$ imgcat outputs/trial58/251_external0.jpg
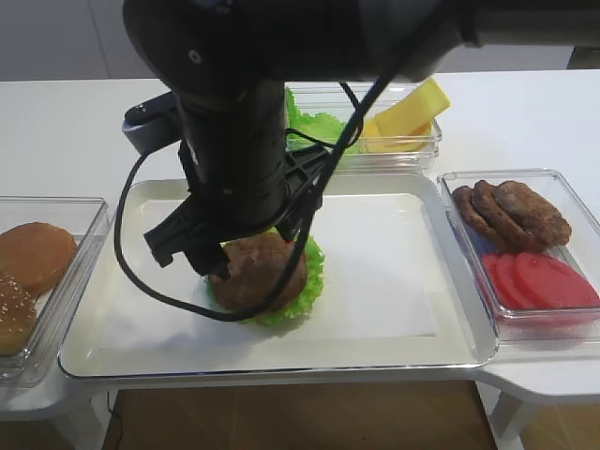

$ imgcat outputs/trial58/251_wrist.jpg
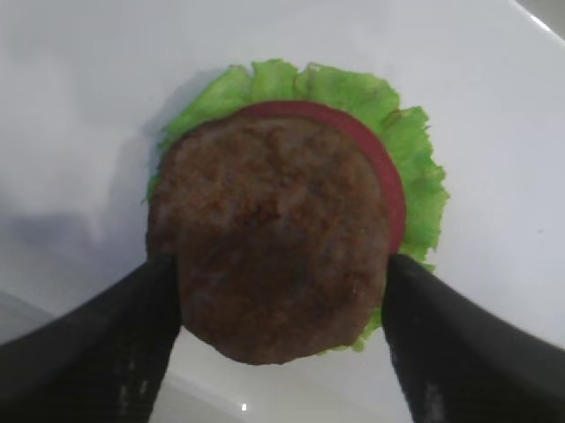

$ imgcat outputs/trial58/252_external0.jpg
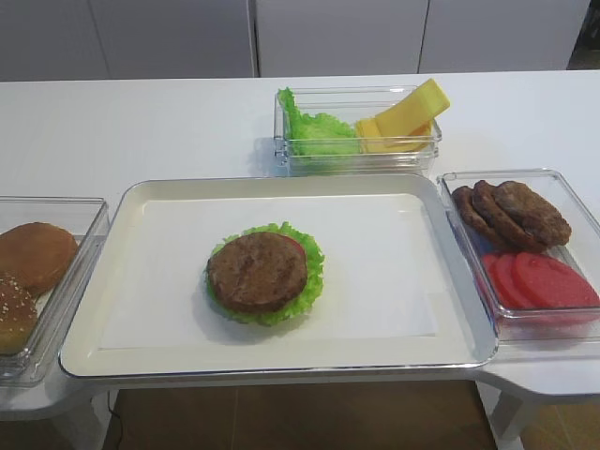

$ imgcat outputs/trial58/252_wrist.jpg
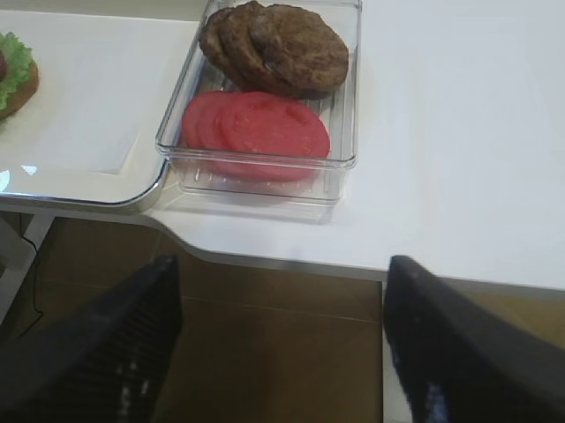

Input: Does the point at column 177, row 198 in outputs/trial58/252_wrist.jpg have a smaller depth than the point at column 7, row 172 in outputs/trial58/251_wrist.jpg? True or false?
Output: False.
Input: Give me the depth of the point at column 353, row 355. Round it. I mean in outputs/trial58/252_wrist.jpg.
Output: 1.08 m.
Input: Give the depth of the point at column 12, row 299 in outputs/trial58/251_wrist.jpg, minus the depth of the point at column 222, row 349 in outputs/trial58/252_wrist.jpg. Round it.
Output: -0.92 m.
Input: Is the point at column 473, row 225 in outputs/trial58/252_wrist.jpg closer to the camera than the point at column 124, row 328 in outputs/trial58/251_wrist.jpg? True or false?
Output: False.
